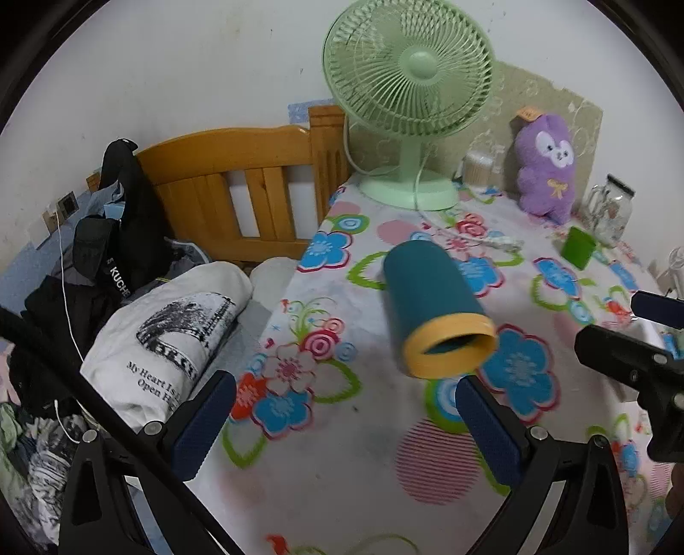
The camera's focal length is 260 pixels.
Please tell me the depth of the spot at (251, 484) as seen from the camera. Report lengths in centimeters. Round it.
It's roughly 13 centimeters from the lens.

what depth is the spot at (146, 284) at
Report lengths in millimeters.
The depth is 558 millimeters.

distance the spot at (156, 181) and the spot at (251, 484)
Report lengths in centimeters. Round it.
Looks like 76 centimeters.

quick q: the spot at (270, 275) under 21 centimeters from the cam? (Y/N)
N

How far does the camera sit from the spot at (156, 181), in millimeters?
It's roughly 538 millimeters from the lens.

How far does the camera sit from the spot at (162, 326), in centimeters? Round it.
Estimated at 31 centimeters.

